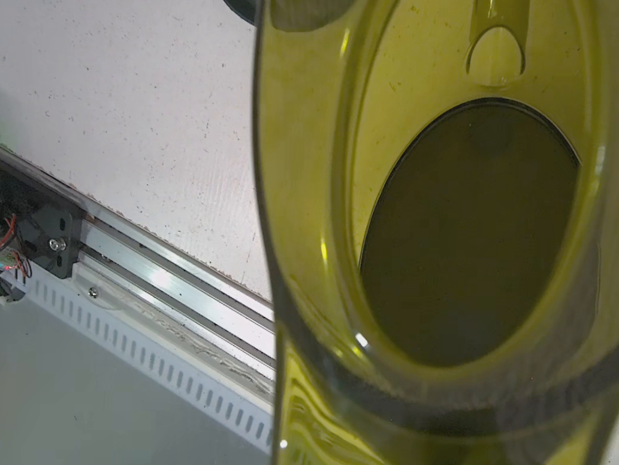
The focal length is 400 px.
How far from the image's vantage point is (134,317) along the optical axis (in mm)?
373

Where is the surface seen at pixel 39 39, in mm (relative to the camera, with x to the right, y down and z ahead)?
(-213, -142, 355)

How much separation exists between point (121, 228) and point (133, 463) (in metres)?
0.23

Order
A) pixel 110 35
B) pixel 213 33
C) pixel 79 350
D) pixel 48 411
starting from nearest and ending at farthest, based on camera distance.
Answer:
1. pixel 213 33
2. pixel 110 35
3. pixel 79 350
4. pixel 48 411

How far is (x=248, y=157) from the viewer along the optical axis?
303 millimetres

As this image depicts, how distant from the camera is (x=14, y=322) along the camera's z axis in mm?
435

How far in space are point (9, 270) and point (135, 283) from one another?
151 mm

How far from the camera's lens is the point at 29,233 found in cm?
38.8

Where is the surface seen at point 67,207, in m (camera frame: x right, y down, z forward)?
(-0.206, -0.018, 0.369)

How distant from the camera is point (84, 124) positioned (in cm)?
35.4

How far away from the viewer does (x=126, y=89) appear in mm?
332

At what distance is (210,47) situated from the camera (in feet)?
0.98

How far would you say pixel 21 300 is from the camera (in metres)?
0.42

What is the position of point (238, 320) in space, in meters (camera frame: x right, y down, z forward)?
(-0.056, 0.069, 0.332)

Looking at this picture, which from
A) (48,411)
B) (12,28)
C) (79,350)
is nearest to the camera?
(12,28)

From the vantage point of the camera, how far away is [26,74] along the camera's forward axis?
367 mm

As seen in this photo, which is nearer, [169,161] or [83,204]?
[169,161]

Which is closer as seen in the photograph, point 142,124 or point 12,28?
point 142,124

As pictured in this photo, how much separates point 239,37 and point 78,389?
35.6cm

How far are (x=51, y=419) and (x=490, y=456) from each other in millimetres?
479

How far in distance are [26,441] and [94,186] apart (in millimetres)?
311

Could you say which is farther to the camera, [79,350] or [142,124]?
[79,350]

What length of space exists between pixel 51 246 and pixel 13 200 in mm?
54
